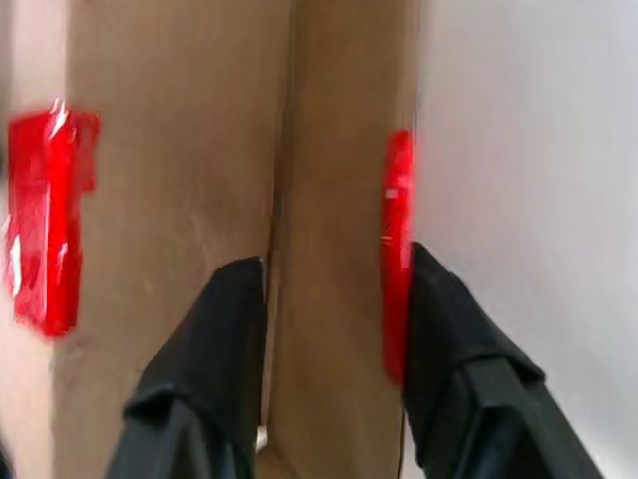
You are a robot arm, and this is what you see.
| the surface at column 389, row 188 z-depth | 77 millimetres |
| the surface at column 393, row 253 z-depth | 76 millimetres |
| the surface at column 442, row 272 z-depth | 75 millimetres |
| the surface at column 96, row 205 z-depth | 79 millimetres |
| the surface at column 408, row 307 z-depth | 76 millimetres |
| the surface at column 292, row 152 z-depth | 124 millimetres |
